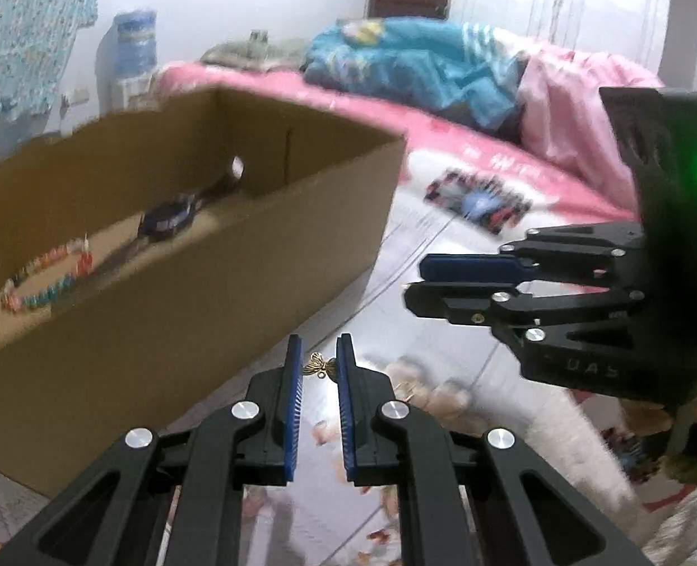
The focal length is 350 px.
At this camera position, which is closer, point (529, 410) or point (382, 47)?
point (529, 410)

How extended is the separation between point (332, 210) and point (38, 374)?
0.157 m

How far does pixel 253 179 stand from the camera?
331 millimetres

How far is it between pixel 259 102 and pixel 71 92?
6.292 ft

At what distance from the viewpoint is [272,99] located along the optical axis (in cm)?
26.4

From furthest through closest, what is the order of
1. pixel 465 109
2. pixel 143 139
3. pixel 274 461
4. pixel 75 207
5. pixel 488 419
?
1. pixel 465 109
2. pixel 143 139
3. pixel 75 207
4. pixel 488 419
5. pixel 274 461

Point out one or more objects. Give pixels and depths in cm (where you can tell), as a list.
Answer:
- blue blanket (419, 56): 57.4 cm
- pink cover (486, 151): 49.6 cm
- dark watch (170, 219): 27.0 cm
- water dispenser (136, 51)
- open cardboard box (139, 308): 10.4 cm
- colourful bead bracelet (49, 280)

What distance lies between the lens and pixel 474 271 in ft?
0.546

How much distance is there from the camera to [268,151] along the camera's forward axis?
29.9cm

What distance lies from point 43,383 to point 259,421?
83 mm

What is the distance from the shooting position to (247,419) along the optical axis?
75 millimetres

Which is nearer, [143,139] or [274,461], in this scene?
[274,461]

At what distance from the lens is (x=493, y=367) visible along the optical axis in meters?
0.228

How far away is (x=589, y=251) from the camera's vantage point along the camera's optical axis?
0.144 metres

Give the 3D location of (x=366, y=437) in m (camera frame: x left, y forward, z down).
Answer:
(-0.005, 0.076, 0.037)

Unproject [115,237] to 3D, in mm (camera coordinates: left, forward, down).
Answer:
(212, 260, -39)

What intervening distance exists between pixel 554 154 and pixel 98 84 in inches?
84.27

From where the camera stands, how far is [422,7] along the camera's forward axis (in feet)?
6.920
